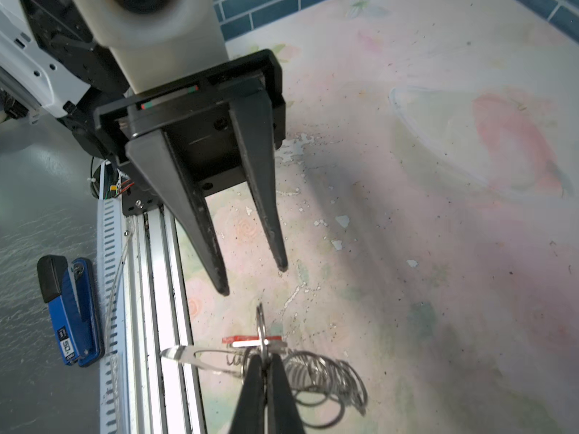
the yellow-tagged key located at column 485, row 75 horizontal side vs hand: yellow-tagged key not found
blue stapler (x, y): column 70, row 312
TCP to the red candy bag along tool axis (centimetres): not in this picture
